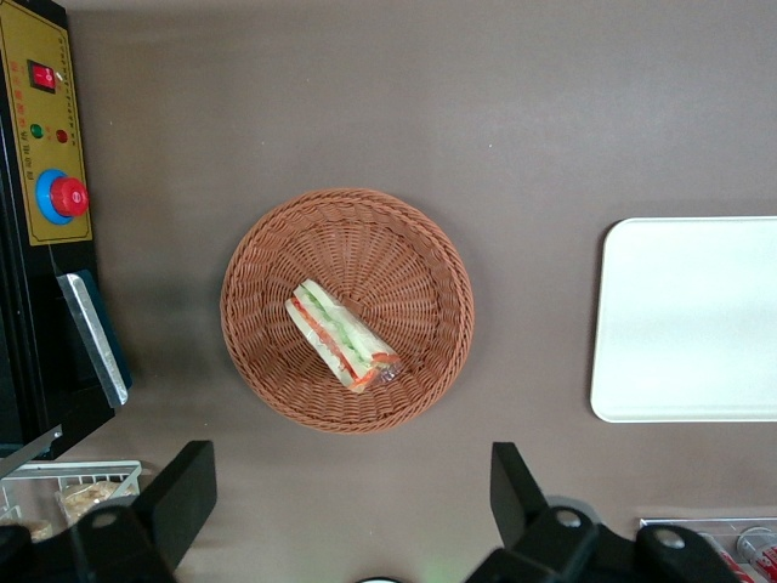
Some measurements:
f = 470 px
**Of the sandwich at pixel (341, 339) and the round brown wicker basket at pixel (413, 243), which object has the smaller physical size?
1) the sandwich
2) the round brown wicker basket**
1) the sandwich

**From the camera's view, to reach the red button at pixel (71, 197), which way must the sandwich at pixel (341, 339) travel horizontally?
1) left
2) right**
1) left

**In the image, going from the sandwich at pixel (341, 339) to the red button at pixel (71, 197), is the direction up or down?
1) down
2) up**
2) up

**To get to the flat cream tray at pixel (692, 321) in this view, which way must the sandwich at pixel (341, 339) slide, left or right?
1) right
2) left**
1) right

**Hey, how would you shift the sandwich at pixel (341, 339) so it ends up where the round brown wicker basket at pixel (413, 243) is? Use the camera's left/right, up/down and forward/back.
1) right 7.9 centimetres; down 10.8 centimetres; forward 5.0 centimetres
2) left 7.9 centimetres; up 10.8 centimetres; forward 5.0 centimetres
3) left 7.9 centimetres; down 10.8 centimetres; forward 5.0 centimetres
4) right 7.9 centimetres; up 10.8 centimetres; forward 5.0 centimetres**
4) right 7.9 centimetres; up 10.8 centimetres; forward 5.0 centimetres

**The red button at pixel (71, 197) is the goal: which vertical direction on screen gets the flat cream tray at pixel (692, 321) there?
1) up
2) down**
1) up

